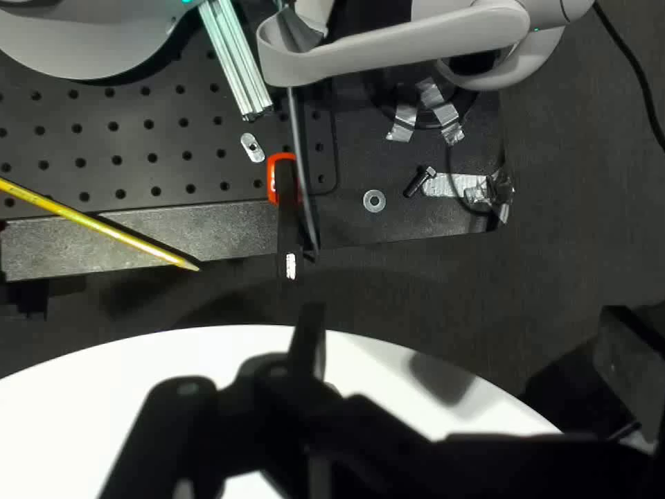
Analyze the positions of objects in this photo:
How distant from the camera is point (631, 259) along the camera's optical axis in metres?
1.256

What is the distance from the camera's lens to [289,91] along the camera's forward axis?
447mm

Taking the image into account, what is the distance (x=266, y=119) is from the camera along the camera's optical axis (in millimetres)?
468

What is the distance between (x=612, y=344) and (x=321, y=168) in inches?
14.07

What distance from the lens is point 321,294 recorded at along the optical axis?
1.192m

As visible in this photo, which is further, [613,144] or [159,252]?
[613,144]

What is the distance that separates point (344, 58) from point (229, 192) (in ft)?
0.560

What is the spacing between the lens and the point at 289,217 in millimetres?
456

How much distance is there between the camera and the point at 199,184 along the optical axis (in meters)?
0.465

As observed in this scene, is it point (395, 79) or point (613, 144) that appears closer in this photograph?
point (395, 79)

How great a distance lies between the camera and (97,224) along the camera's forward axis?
0.453 meters

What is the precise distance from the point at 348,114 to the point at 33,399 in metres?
0.378

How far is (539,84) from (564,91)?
67mm

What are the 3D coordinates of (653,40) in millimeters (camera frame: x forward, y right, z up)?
(1217, 799, 521)

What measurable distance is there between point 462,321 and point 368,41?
97.6 centimetres

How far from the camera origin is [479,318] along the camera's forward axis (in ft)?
4.011

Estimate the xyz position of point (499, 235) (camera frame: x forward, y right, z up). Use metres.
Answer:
(1.228, 0.413, 0.033)

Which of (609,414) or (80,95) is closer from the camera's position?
(80,95)

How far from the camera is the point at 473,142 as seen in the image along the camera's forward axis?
0.489 metres

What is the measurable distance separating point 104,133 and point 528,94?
1071 millimetres

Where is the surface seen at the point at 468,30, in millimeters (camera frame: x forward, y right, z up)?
(323, 88, 141)
